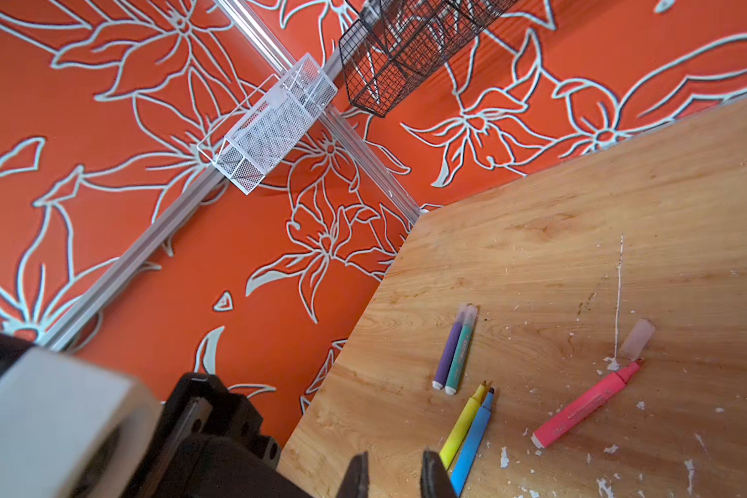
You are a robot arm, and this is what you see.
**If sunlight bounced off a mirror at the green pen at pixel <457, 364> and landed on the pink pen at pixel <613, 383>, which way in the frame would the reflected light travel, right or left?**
Right.

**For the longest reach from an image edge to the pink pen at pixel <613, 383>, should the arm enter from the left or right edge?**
Left.

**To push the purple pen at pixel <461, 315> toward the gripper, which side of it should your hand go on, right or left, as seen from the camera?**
Right.

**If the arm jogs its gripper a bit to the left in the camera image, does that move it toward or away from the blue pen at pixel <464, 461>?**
Away from.

